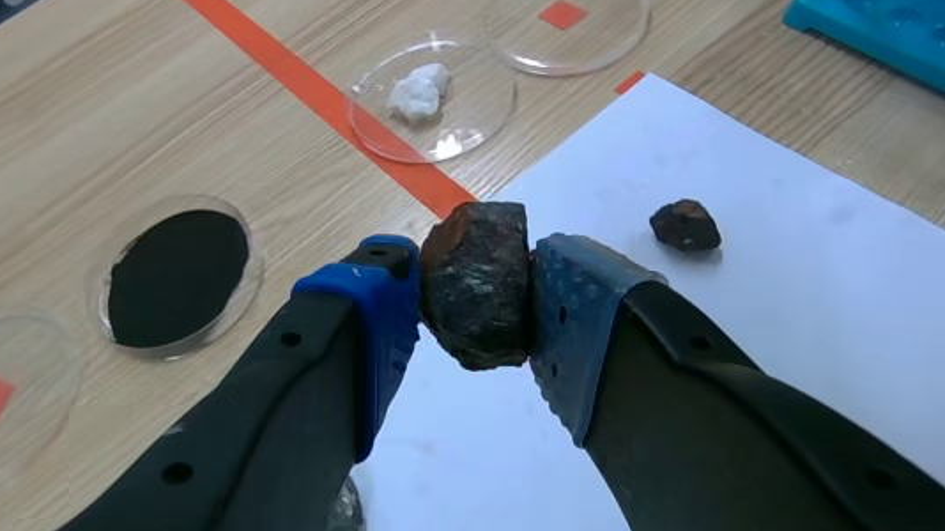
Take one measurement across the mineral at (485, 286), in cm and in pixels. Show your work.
True span ≈ 2.2 cm
Endpoints: (422, 286), (530, 286)
Span in the image = 530 − 422 = 108 px
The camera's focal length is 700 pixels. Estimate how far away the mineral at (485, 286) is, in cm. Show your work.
Distance = focal length × true span ÷ span in the image = 700 × 2.2 ÷ 108 = 14.3 cm
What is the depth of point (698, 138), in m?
0.33
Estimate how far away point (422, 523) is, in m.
0.26
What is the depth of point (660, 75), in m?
0.35
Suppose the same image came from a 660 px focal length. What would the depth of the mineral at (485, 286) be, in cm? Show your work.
Distance = focal length × true span ÷ span in the image = 660 × 2.2 ÷ 108 = 13.4 cm
